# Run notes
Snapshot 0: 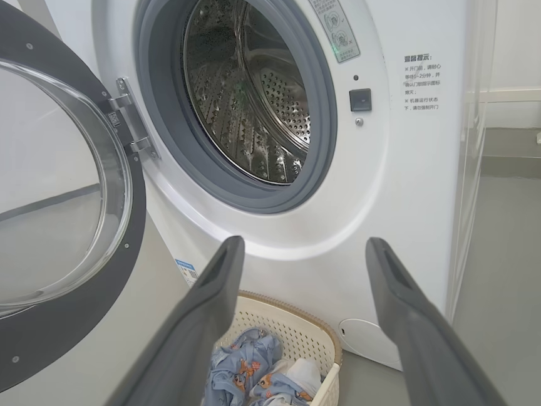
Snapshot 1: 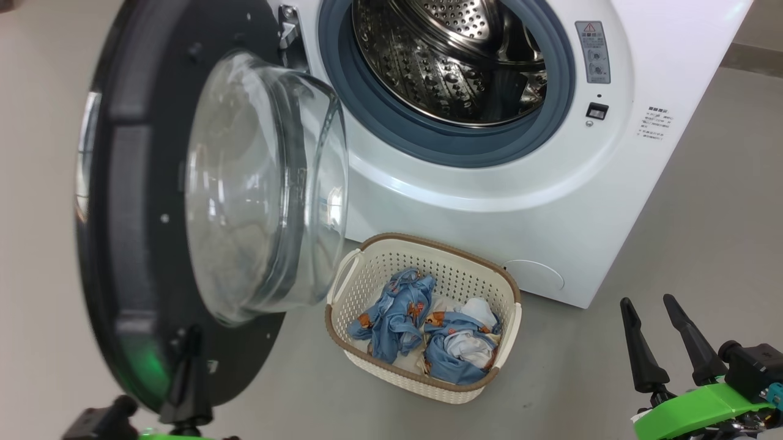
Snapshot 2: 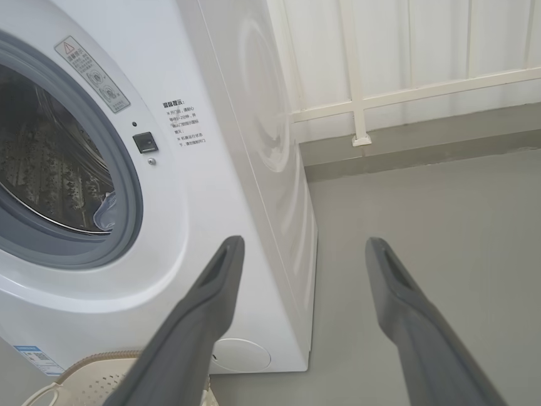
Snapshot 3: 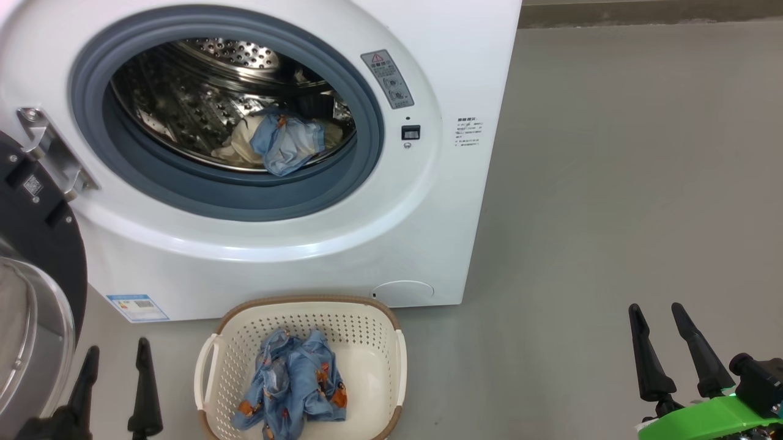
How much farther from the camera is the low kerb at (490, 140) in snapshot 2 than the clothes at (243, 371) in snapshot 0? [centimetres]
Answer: 49 cm
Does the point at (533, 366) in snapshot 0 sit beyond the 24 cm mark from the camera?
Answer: yes
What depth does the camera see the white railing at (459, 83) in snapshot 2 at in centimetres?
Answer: roughly 108 cm
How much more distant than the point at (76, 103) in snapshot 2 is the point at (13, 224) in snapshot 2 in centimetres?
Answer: roughly 17 cm
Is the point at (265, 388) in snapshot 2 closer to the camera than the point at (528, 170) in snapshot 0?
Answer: yes
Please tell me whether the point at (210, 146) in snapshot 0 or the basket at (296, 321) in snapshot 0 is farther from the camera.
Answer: the point at (210, 146) in snapshot 0
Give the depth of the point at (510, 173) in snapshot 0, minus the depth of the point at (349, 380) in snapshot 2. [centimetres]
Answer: 41 cm
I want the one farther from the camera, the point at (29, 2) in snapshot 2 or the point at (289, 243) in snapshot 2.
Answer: the point at (289, 243) in snapshot 2
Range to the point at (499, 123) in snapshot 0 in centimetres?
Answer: roughly 105 cm
